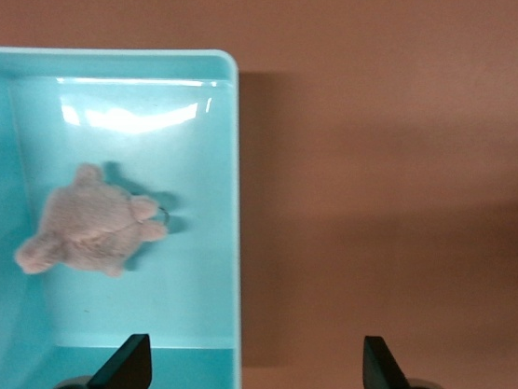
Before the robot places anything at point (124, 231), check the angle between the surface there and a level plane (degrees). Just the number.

45

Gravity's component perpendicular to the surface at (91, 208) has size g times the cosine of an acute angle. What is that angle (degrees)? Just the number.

40

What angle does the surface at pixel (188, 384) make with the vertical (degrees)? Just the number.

2

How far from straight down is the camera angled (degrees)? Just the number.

12

